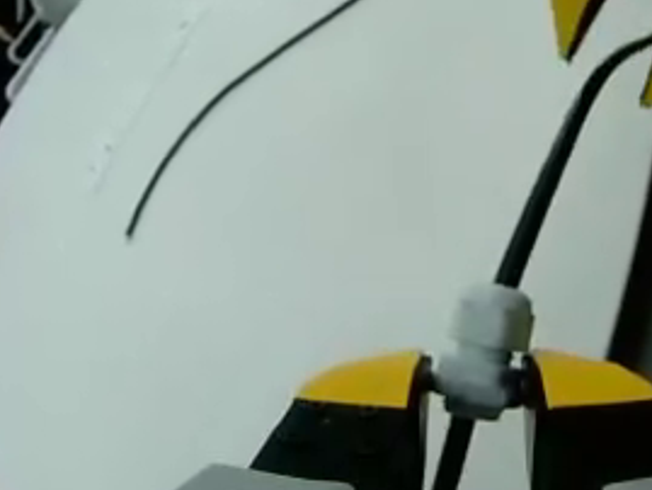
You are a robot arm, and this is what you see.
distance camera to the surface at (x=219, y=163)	47.9 centimetres.
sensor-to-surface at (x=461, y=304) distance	12.0 centimetres.
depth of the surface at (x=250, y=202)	43.6 centimetres.
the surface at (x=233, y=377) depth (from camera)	38.2 centimetres.
